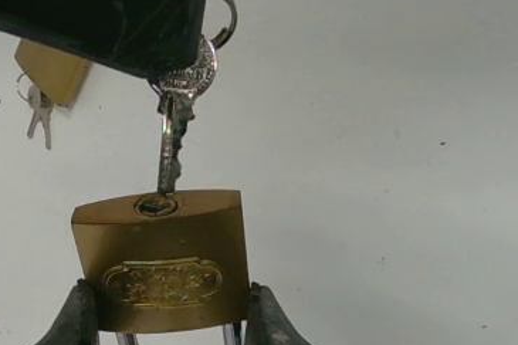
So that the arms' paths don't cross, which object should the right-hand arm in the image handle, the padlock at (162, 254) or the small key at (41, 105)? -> the padlock
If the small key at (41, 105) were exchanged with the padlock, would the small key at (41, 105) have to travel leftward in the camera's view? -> no
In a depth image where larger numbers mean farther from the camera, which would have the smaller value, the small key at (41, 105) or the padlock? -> the padlock
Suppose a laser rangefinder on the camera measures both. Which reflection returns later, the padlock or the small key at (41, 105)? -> the small key
